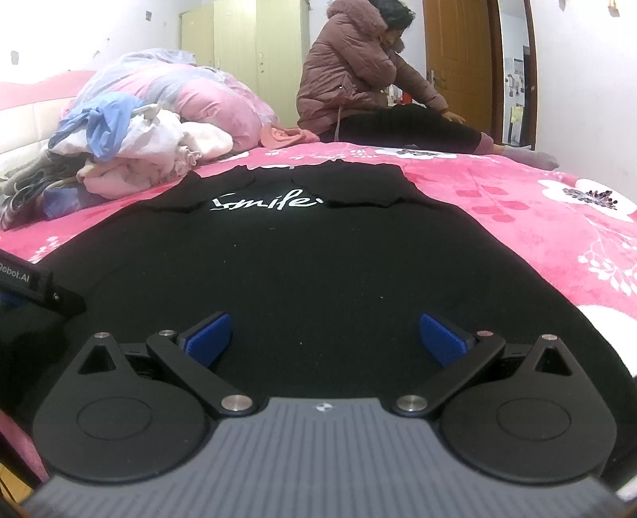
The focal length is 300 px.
Of point <358, 138> and point <495, 48>, the camera is closer to point <358, 138>.
Of point <125, 303> and point <421, 218>, the one in front from the camera's view is point <125, 303>.
The segment joining point <152, 59> and point <495, 48> has a length of 258.8 cm.
Between point <358, 138> and point <428, 147>, the distance is 23.4 cm.
Along the camera's viewing axis, point <428, 147> is 83.1 cm out.
Seen from the camera, point <152, 59> lies at a depth of 87.8 cm.
The camera sees point <188, 116> at a depth of 73.4 cm.
distance from point <421, 218> to point <188, 116> is roughly 74.7 cm
